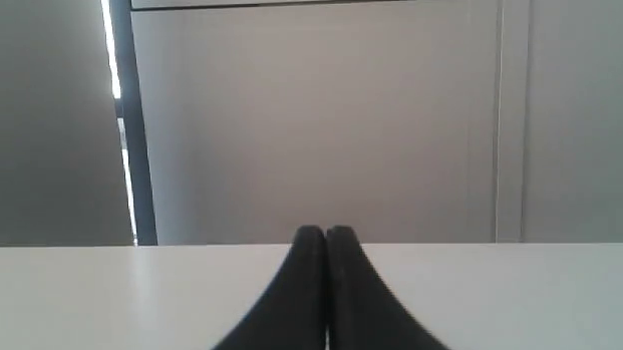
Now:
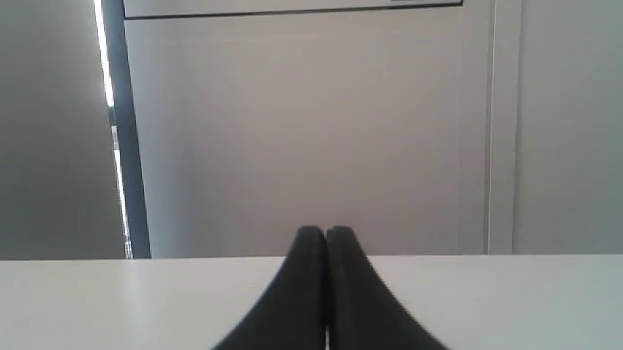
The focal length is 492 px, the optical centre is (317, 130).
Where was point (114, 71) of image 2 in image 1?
[121, 64]
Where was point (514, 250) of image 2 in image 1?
[521, 243]
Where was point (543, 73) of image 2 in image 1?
[552, 65]
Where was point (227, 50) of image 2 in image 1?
[233, 42]
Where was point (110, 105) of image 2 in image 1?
[117, 98]
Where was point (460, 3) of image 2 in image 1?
out of view
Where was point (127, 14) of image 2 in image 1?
[134, 6]
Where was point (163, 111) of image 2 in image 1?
[169, 103]
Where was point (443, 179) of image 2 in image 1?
[450, 171]
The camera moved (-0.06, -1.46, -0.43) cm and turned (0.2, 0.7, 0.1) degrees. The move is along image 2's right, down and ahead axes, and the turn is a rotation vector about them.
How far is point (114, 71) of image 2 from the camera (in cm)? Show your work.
In image 1: (121, 64)
Lens distortion: small
Without the rotation = (121, 64) rotated by (-0.2, -0.7, -0.1) degrees = (114, 66)
Parallax in y = 66 - 71 = -5 px, too small to triangulate
Estimated depth ≈ 113.8 cm
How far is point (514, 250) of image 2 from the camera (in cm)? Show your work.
In image 1: (521, 243)
Lens distortion: small
Without the rotation = (521, 243) rotated by (-0.2, -0.7, -0.1) degrees = (514, 244)
Parallax in y = 244 - 250 = -6 px, too small to triangulate
Estimated depth ≈ 119.2 cm
